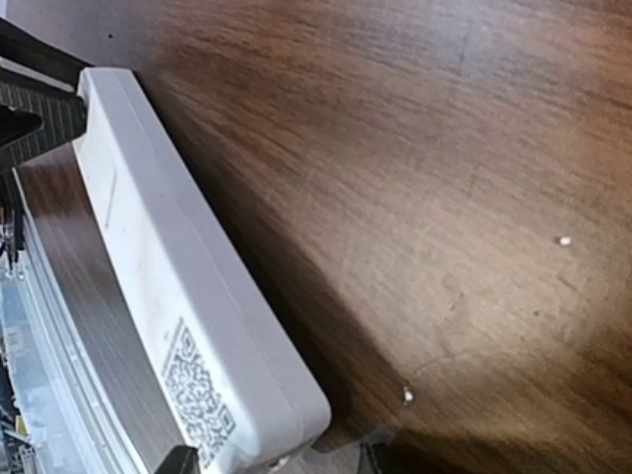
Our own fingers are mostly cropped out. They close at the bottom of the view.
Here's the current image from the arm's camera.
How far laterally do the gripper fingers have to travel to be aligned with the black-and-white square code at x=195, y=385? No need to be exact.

left by 2 centimetres

